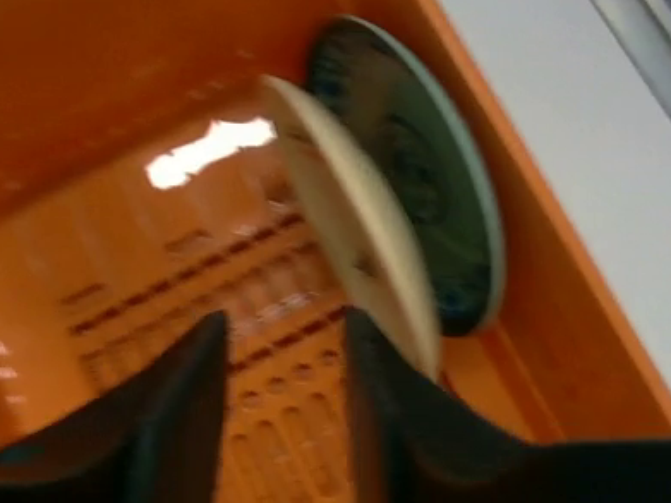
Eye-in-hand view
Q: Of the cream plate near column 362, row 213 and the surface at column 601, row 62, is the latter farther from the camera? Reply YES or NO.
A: YES
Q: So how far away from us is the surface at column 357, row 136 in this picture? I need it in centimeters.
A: 33.1 centimeters
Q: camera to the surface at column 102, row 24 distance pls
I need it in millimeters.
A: 286 millimeters
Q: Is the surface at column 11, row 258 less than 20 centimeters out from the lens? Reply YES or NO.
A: NO
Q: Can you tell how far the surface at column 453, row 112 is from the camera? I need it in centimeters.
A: 22.8 centimeters
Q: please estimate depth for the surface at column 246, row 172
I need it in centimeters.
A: 37.2 centimeters
